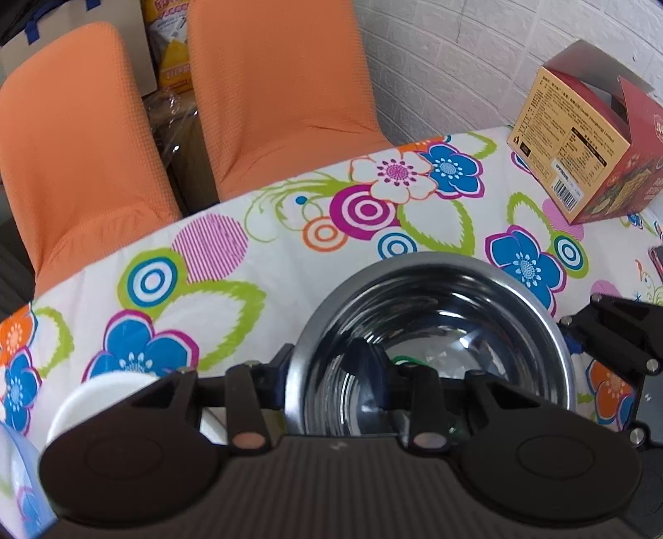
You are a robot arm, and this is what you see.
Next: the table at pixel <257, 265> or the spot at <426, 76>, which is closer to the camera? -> the table at pixel <257, 265>
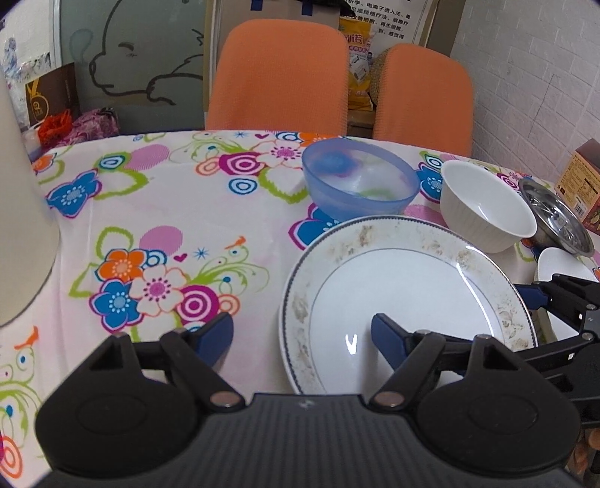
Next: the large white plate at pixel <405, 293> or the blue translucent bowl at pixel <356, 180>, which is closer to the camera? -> the large white plate
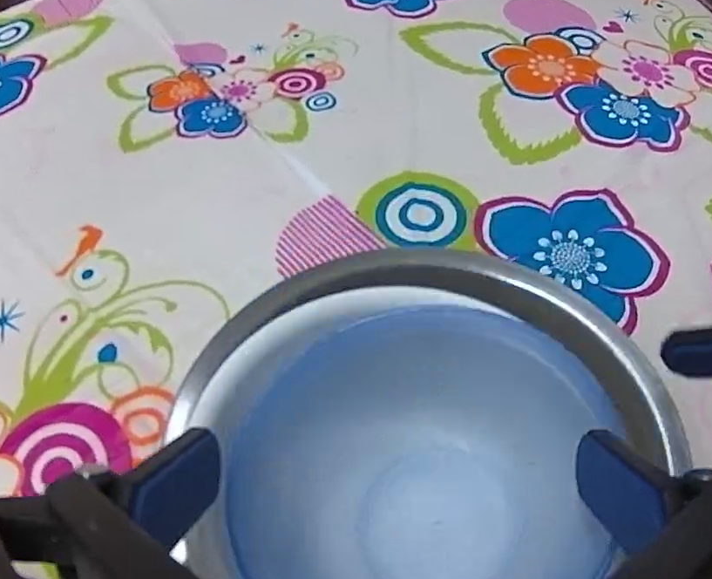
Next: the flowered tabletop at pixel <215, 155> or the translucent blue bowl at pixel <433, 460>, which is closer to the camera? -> the translucent blue bowl
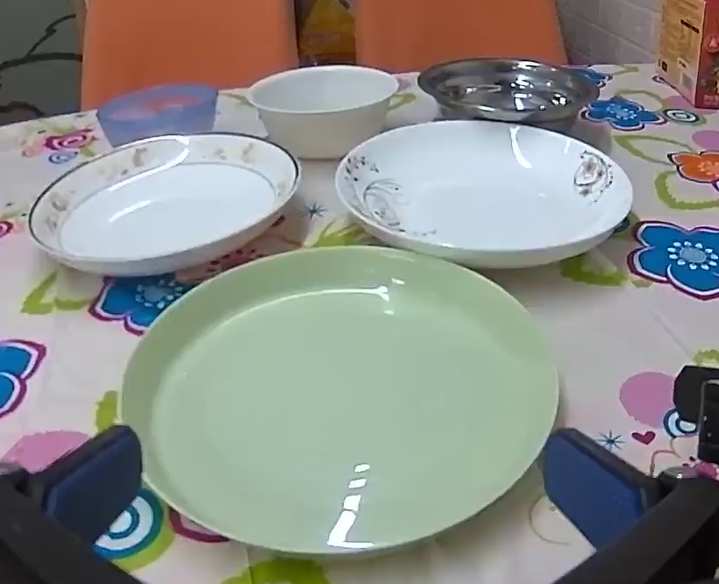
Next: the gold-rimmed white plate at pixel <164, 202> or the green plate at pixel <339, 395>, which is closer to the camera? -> the green plate
